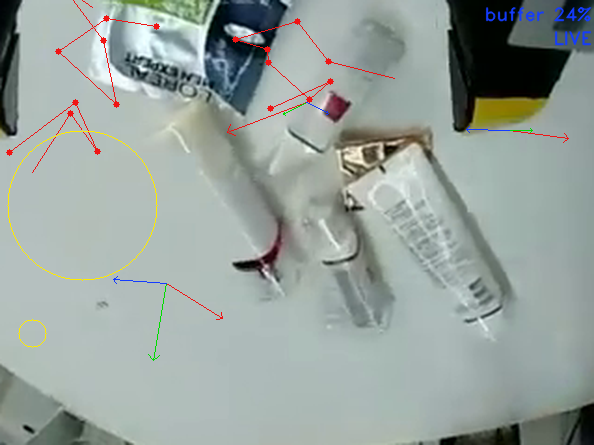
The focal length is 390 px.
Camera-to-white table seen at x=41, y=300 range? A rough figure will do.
roughly 45 cm
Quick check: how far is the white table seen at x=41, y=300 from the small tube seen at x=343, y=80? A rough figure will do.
roughly 48 cm
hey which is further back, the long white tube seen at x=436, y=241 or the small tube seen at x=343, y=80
the long white tube
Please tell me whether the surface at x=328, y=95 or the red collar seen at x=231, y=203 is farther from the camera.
the red collar seen at x=231, y=203
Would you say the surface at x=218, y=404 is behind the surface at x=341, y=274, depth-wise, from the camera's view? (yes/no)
yes
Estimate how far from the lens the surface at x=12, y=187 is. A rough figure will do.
roughly 32 cm
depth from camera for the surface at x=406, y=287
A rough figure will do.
roughly 33 cm
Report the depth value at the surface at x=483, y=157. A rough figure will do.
roughly 24 cm
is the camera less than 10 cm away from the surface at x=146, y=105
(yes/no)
no
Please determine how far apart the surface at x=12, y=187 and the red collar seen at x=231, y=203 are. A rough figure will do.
roughly 24 cm
